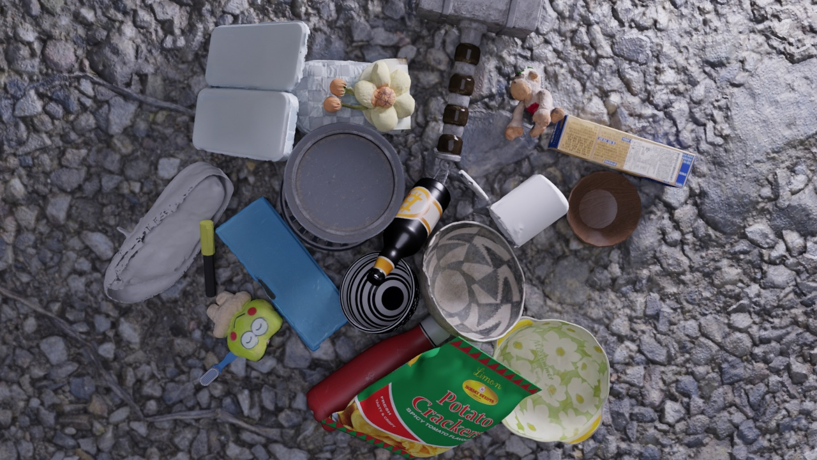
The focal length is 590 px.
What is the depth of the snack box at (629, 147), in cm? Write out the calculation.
Edge pixels: (554, 129), (689, 172)
True size across the line of sight ≈ 21.6 cm
Apparent size = sqrt((689 - 554)^2 + (172 - 129)^2) = 142 px
Distance from the camera = focal length * true size / apparent size = 590 * 21.6 / 142 = 89.7 cm
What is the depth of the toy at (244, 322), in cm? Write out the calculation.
Edge pixels: (209, 305), (269, 342)
True size across the line of sight ≈ 10.5 cm
Apparent size = sqrt((269 - 209)^2 + (342 - 305)^2) = 70 px
Distance from the camera = focal length * true size / apparent size = 590 * 10.5 / 70 = 88.5 cm
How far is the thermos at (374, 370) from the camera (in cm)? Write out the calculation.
Edge pixels: (309, 409), (437, 323)
True size across the line of sight ≈ 23.4 cm
Apparent size = sqrt((437 - 309)^2 + (409 - 323)^2) = 154 px
Distance from the camera = focal length * true size / apparent size = 590 * 23.4 / 154 = 89.6 cm
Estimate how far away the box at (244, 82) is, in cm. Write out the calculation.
Edge pixels: (262, 23), (242, 157)
True size across the line of sight ≈ 18.7 cm
Apparent size = sqrt((262 - 242)^2 + (157 - 23)^2) = 135 px
Distance from the camera = focal length * true size / apparent size = 590 * 18.7 / 135 = 81.7 cm
